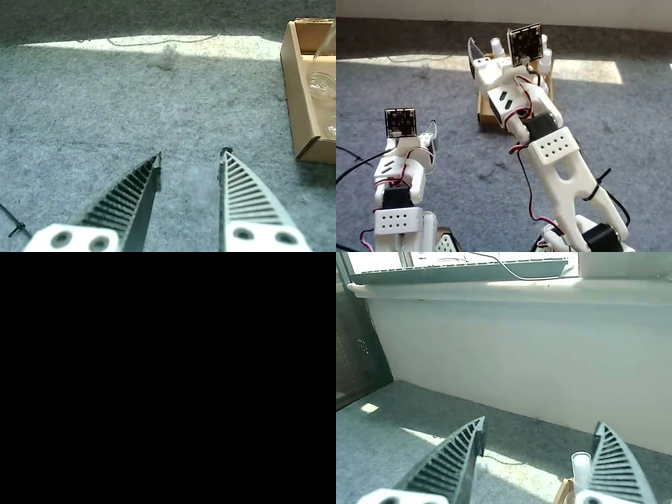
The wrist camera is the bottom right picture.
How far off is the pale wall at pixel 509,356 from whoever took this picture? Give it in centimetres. 44.7cm
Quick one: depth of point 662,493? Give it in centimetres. 32.4cm
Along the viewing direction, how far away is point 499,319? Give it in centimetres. 41.5cm
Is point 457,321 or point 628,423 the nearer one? Point 628,423
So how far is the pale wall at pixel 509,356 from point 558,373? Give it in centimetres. 9.9cm
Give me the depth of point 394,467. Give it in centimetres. 41.3cm
